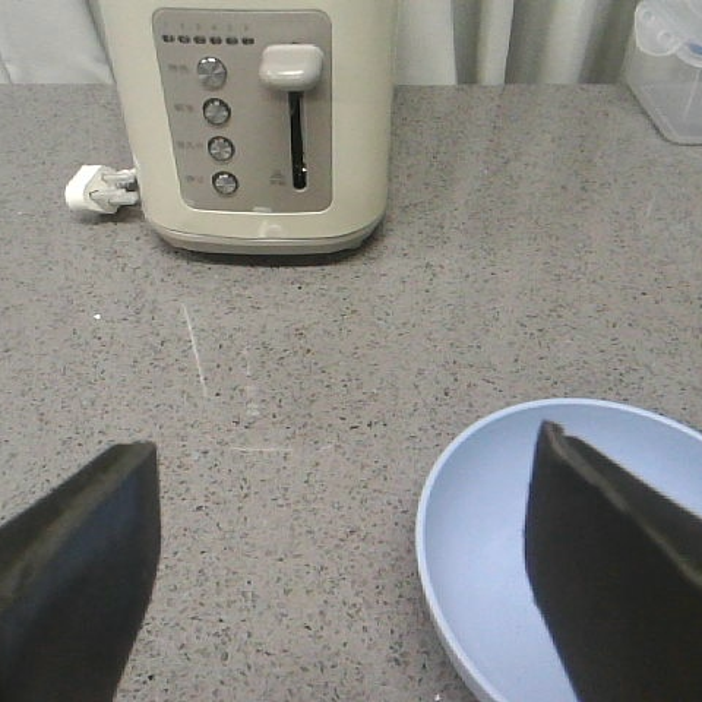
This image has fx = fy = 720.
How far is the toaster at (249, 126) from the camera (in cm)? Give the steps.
Physical size ≈ 13.9 cm
Edge pixels: (126, 126), (389, 126)
Size in the image = 389 - 126 = 263 px
Distance = focal length · physical size / size in the image = 720 · 13.9 / 263 = 38.1 cm
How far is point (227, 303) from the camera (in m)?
0.41
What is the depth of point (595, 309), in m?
0.41
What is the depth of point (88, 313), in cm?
40.5
